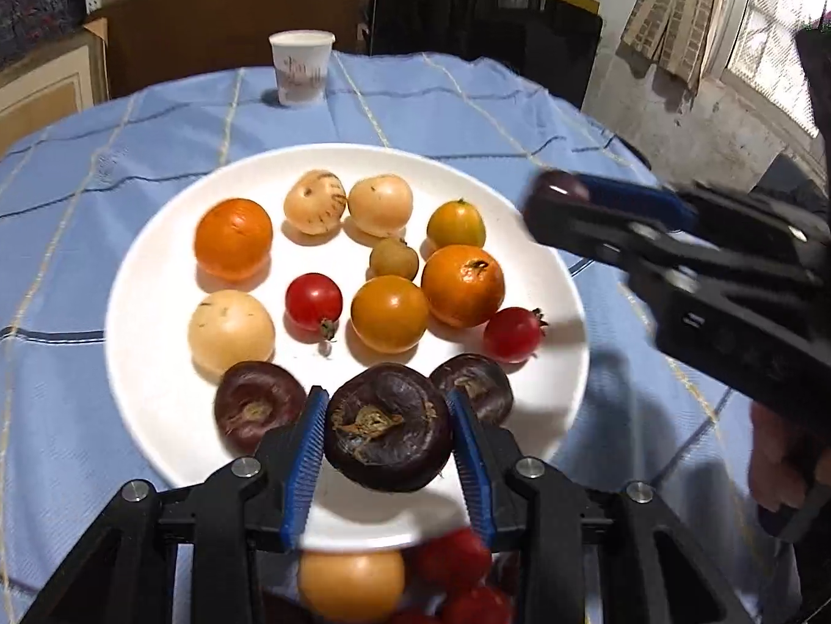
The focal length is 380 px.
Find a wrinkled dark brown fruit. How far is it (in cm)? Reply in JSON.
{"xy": [485, 382], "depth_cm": 16.0}
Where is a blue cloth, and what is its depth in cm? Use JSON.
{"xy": [132, 159], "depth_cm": 29.3}
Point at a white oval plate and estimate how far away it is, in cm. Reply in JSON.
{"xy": [163, 399], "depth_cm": 14.3}
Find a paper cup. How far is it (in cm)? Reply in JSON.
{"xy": [301, 54], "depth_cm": 32.6}
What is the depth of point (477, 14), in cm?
192.4
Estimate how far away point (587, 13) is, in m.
1.022
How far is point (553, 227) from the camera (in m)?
0.121
